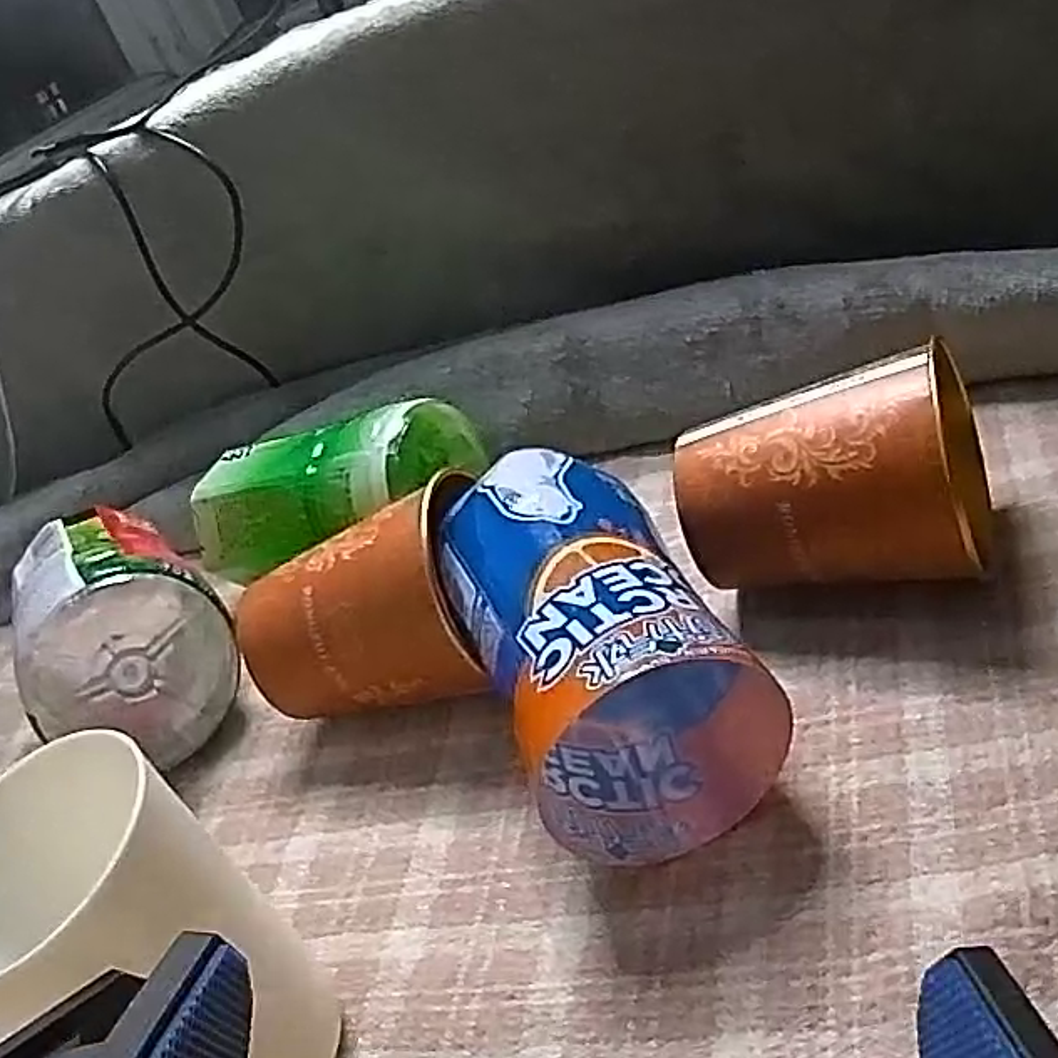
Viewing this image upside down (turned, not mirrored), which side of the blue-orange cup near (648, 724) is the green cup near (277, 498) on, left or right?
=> right
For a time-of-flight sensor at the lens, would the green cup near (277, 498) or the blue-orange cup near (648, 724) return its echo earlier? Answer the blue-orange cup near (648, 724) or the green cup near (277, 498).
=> the blue-orange cup
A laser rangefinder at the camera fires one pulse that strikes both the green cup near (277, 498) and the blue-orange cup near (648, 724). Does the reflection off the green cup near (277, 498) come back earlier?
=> no
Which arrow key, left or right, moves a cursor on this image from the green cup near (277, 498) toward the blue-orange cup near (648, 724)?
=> right
